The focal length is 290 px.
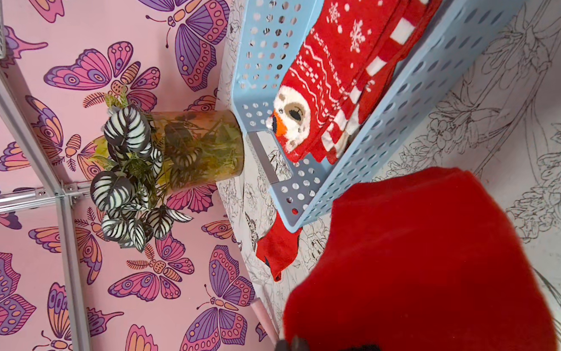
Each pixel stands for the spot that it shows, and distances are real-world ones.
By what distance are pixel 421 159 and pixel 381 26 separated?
0.114m

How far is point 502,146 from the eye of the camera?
19.9 cm

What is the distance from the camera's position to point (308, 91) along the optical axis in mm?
299

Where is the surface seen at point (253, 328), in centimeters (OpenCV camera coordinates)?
(-7.2, 39.0, 76.3)

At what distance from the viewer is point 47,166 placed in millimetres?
687

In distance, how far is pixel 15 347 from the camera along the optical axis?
2.002 ft

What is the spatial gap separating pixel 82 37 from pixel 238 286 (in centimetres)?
63.9

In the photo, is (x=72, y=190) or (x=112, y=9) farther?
(x=72, y=190)

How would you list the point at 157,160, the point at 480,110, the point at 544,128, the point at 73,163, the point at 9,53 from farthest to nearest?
1. the point at 73,163
2. the point at 9,53
3. the point at 157,160
4. the point at 480,110
5. the point at 544,128

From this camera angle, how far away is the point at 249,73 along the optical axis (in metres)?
0.388

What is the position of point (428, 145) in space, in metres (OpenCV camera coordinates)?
(0.131, -0.024, 0.250)

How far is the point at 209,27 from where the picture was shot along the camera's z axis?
2.036ft

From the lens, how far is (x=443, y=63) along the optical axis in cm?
18.4

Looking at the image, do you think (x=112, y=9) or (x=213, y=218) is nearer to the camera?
(x=112, y=9)

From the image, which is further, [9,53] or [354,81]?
[9,53]

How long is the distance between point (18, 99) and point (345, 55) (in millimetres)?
653

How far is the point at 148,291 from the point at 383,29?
770mm

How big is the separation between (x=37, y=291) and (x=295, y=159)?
73.3 centimetres

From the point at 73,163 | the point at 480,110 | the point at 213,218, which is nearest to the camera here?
the point at 480,110

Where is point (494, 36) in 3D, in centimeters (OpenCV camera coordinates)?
(14.4, -8.6, 19.3)

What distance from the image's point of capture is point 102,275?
72.8 cm

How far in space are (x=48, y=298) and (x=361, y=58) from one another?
0.830 metres

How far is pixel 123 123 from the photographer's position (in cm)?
43.7
